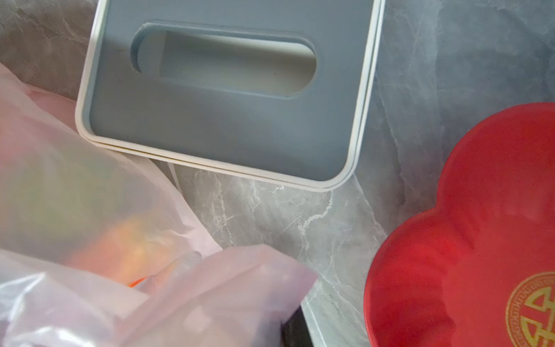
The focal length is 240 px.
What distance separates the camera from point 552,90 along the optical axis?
0.156 metres

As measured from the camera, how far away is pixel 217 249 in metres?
0.197

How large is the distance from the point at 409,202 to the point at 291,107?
11.2cm

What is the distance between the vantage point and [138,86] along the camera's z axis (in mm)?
153

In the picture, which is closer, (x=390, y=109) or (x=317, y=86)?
(x=317, y=86)

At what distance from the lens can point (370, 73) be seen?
0.124 m

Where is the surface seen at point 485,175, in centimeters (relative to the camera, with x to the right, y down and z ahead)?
(11.9, 0.1, 13.0)

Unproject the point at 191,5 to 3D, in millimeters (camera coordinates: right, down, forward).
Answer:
(-53, -98, 148)

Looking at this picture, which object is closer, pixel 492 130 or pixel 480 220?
pixel 492 130

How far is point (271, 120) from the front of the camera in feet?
0.436

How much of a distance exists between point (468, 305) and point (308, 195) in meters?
0.129

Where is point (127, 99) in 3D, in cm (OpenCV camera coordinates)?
(-9.5, -4.4, 15.4)

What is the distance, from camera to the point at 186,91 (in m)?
0.145

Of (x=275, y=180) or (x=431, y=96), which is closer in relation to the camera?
(x=275, y=180)

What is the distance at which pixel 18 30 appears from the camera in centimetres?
25.5

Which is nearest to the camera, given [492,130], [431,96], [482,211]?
[492,130]

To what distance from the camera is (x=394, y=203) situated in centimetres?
17.3

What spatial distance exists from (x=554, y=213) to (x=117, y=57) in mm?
301

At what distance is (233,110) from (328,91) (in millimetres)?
55

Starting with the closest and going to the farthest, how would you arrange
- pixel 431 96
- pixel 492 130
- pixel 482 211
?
pixel 492 130, pixel 482 211, pixel 431 96

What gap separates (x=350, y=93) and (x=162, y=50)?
0.392ft

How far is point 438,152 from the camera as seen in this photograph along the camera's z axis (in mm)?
169

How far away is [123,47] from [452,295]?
0.269m
